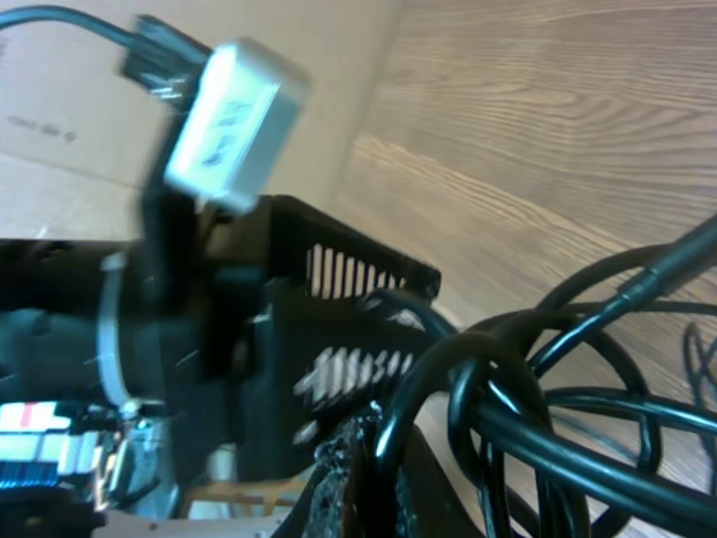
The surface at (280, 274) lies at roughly 8 inches from the camera.
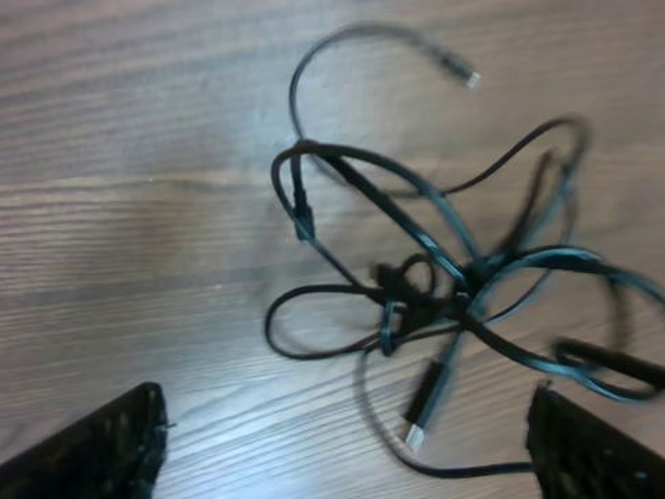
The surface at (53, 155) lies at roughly 12 inches from the camera.
